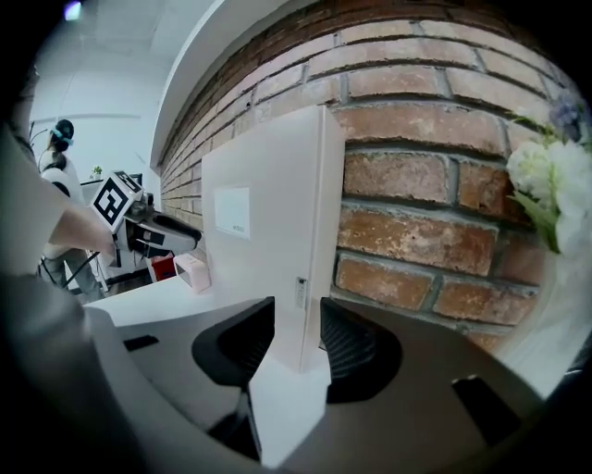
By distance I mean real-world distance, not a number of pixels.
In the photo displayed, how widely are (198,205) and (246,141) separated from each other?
1.331 ft

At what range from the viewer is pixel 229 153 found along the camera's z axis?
0.15 metres

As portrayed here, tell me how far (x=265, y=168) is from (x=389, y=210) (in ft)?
0.44

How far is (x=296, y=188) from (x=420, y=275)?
0.16 m

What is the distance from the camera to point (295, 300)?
0.14 m

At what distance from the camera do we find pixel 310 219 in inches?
4.46

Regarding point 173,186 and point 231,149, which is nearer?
point 231,149

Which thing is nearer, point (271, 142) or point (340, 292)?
point (271, 142)

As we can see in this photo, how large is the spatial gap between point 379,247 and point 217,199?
0.739ft

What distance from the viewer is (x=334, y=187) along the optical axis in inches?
5.08

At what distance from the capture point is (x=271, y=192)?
0.13m

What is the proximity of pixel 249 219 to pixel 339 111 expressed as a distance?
173mm

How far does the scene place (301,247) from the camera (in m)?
0.13

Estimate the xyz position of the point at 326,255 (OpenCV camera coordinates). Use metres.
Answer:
(0.031, 0.025, 0.140)

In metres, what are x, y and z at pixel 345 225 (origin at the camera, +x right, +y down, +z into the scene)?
(0.058, -0.007, 0.160)

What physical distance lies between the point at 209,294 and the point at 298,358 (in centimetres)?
29.5

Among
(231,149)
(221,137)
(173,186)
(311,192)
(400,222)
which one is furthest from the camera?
(173,186)

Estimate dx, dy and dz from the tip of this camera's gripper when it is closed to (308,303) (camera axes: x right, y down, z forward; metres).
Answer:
(0.019, 0.021, 0.029)

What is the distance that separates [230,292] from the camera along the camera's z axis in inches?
7.58

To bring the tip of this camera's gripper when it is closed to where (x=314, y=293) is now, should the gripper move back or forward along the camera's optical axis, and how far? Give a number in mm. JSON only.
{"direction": "forward", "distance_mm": 29}

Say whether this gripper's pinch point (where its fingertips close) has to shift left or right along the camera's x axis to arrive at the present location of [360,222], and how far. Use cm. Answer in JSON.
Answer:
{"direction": "right", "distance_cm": 7.9}

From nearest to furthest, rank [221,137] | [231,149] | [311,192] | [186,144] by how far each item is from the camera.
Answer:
[311,192] → [231,149] → [221,137] → [186,144]

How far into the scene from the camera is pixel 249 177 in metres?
0.14

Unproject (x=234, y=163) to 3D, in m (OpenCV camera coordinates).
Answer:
(-0.074, -0.081, 0.149)

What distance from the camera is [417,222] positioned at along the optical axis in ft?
0.38

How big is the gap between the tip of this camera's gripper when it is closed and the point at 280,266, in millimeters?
36

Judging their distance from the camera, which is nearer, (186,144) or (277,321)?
(277,321)
